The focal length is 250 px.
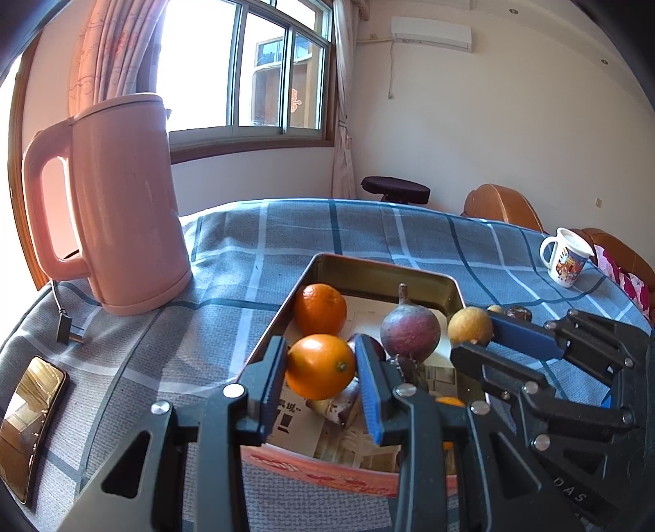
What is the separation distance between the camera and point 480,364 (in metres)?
0.098

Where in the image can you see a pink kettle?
[110, 204]

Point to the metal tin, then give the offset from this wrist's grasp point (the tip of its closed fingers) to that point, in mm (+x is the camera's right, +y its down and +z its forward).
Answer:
(380, 268), offset (62, -46, 121)

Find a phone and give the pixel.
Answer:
(29, 421)

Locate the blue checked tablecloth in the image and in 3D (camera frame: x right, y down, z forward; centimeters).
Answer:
(254,245), at (-9.0, -4.7, 33.1)

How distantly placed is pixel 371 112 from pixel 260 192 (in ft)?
5.064

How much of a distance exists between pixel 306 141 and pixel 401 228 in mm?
1696

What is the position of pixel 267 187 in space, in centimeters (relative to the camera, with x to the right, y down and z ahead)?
(-34.0, -59.4, 150.2)

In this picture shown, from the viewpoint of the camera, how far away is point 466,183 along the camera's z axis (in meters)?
1.993

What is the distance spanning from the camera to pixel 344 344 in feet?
0.375

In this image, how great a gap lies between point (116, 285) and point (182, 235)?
0.347ft

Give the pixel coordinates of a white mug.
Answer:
(564, 257)

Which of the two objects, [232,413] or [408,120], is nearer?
[232,413]

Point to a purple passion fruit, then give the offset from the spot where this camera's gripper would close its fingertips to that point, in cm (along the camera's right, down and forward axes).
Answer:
(410, 332), offset (6.7, 0.3, 4.2)

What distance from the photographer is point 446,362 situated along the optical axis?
0.193 metres

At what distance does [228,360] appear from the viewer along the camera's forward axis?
18.8 centimetres

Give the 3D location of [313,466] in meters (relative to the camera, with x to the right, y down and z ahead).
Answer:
(-0.003, 0.084, 0.090)

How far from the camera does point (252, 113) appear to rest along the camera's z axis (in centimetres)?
127.3

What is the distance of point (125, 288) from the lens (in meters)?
0.209

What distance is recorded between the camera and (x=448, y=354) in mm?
201

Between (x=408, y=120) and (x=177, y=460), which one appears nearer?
(x=177, y=460)

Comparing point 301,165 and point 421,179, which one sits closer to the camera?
point 301,165

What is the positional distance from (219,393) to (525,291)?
0.430 metres
